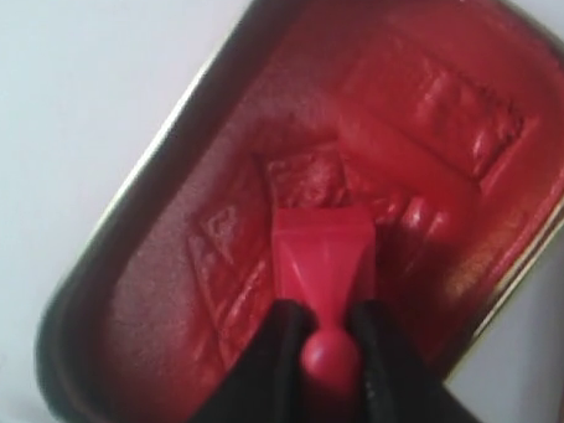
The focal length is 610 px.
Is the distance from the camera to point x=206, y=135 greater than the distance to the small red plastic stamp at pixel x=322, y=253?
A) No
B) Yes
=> B) Yes
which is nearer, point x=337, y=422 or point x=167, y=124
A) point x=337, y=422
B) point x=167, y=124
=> A) point x=337, y=422
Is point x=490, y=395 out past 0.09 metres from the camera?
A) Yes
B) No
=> A) Yes
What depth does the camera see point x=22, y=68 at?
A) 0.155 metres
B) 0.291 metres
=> A) 0.155 metres
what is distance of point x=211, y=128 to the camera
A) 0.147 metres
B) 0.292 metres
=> A) 0.147 metres
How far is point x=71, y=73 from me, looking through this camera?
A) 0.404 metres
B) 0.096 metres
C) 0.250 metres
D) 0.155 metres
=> D) 0.155 metres
